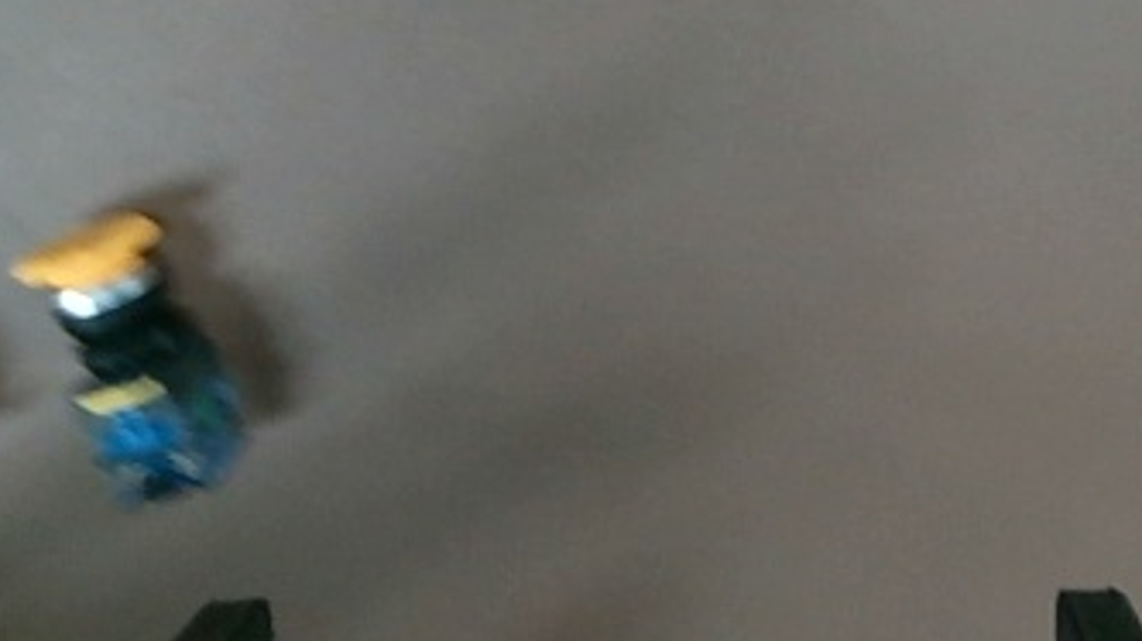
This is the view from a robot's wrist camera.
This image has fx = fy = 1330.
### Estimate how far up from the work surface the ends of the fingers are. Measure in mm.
234

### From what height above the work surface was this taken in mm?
375

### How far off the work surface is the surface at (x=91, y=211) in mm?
0

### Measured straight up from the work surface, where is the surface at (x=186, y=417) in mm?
30

